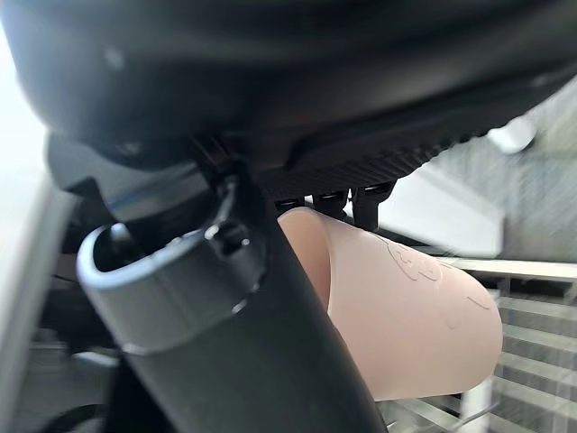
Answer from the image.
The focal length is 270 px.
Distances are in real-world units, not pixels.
Going straight from the spot at [333, 147] to the spot at [241, 336] covers 2 in.
As for the spot at [241, 336] and the spot at [288, 228], the farther away is the spot at [288, 228].
The spot at [204, 396] and the spot at [154, 285] sit about 1 in from each other.
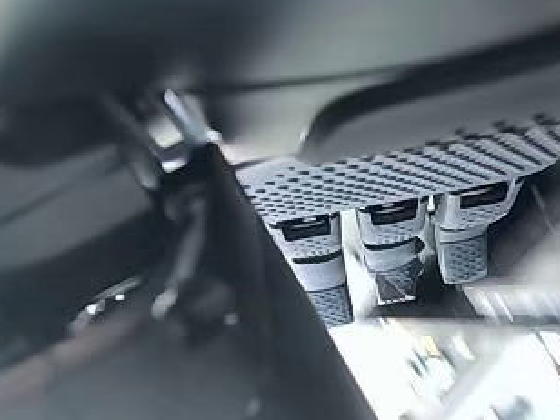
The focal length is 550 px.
Going straight from the spot at [288, 200] to the spot at [73, 288] covers 2 in.
As for the spot at [420, 144] and the spot at [380, 175], the farther away is the spot at [380, 175].
The spot at [540, 131] and the spot at [380, 175] sit about 1 in from each other.
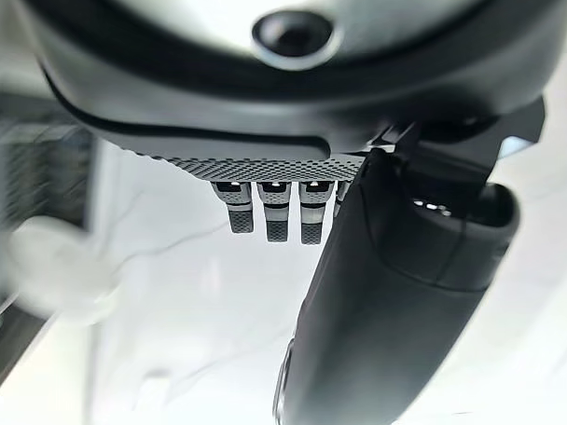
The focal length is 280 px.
Going straight from the spot at [201, 338] to the spot at [175, 323] covers 3 in.
The spot at [410, 227] and the spot at [180, 300] sit about 30 in from each other.
